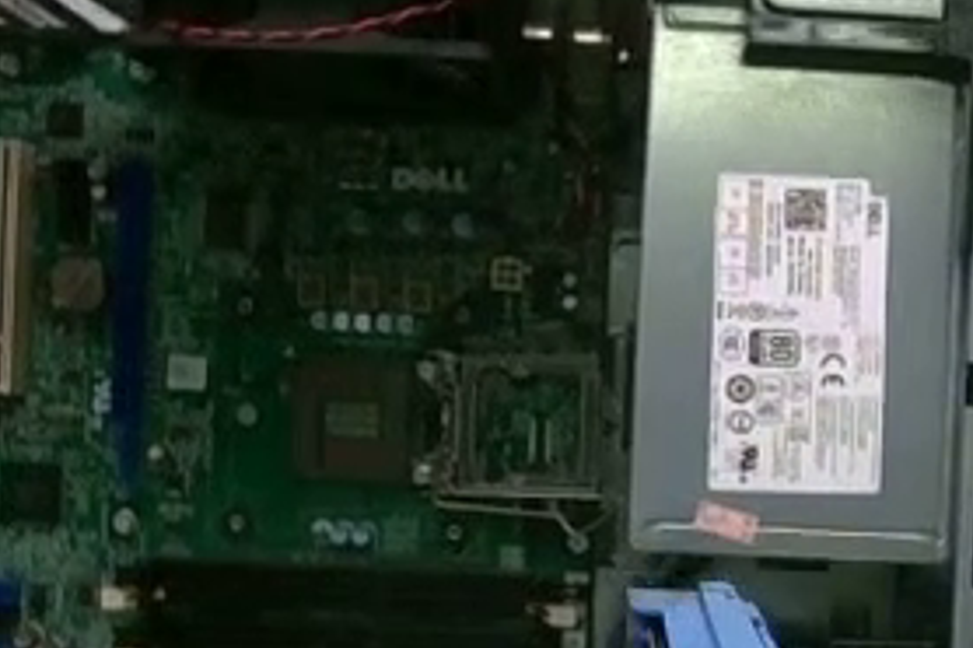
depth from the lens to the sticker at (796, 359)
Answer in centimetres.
Estimated at 34.0 centimetres.
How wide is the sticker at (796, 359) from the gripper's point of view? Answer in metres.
0.041 metres or so.
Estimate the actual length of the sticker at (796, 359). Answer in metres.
Best guess, 0.076 metres.
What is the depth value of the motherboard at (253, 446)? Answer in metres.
Close to 0.475 metres.
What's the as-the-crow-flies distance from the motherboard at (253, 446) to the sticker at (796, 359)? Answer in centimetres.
It comes to 22.1 centimetres.
